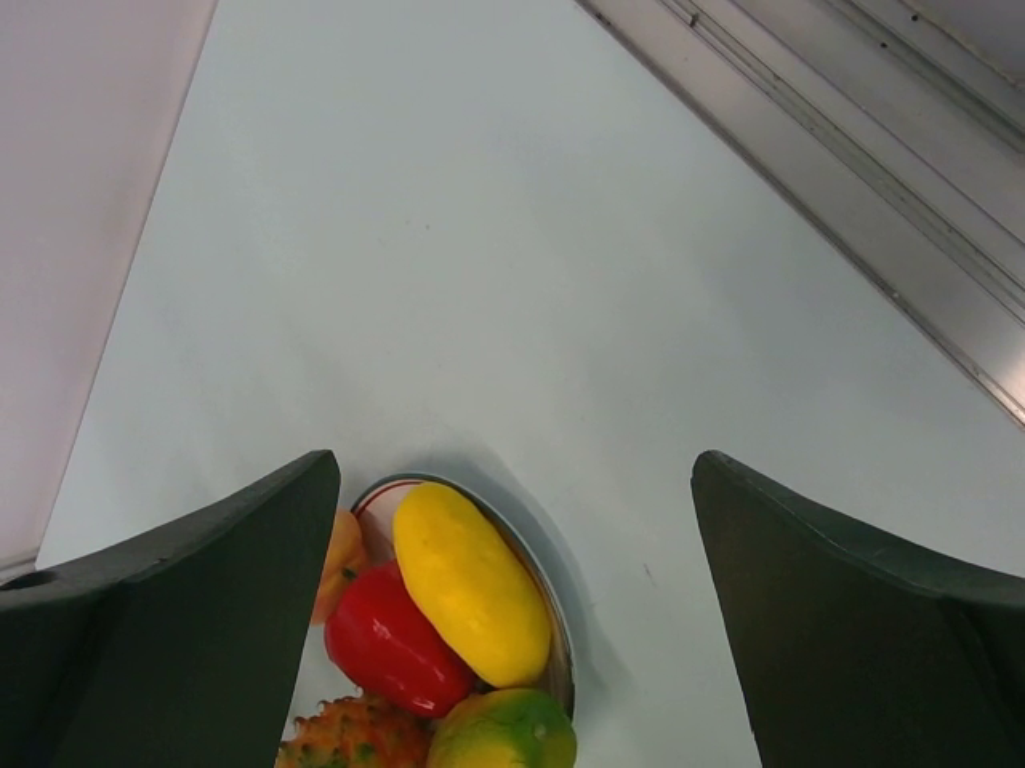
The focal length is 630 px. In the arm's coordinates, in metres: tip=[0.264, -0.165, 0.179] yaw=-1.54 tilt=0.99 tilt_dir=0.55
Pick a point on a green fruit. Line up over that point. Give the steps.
Green fruit: at (518, 727)
Going straight down, the gripper lands at: (739, 401)
Gap right in the image ≈ -0.079 m
Gap up in the image ≈ -0.152 m
Image right, in the arm's axes = (cos(yaw), sin(yaw)) = (cos(-1.54), sin(-1.54)) = (0.031, -1.000)
Image up, in the arm's axes = (-sin(yaw), cos(yaw)) = (1.000, 0.031)
Move = gap right × image right + gap up × image up = -0.079 × (0.031, -1.000) + (-0.152) × (1.000, 0.031) = (-0.154, 0.074) m
New position = tip + move = (0.264, -0.165) + (-0.154, 0.074) = (0.110, -0.091) m
Length of the move = √((-0.154)² + 0.074²) = 0.171 m
Lined up before moving (within 0.02 m)? 0.171 ≥ 0.02, so no
